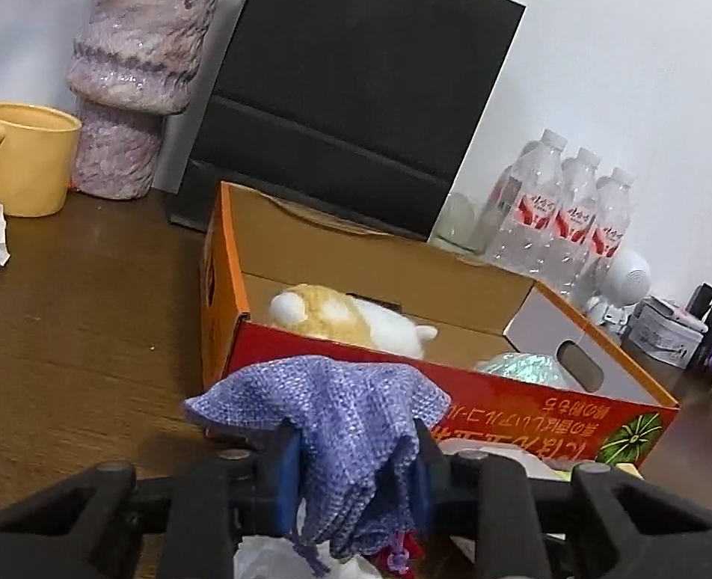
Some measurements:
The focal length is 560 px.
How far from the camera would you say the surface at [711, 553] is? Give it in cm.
5.9 centimeters
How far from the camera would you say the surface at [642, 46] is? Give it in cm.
64.9 centimeters
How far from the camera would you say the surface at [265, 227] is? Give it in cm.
45.7 centimeters
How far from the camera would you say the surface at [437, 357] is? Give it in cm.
47.0 centimeters
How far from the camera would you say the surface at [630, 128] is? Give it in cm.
70.0 centimeters
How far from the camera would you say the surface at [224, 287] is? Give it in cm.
28.9 centimeters
